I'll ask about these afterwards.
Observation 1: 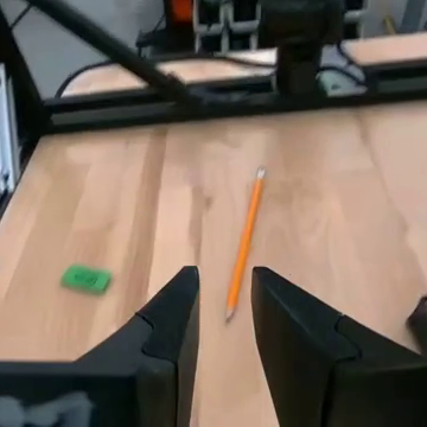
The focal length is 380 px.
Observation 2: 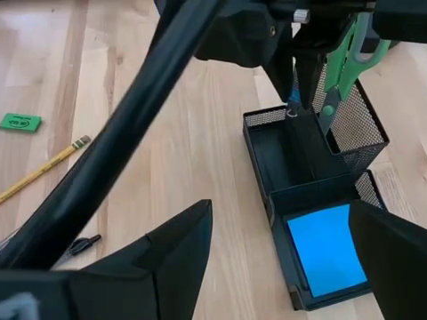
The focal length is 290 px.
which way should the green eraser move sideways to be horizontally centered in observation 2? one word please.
right
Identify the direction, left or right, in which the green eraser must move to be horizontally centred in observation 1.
right
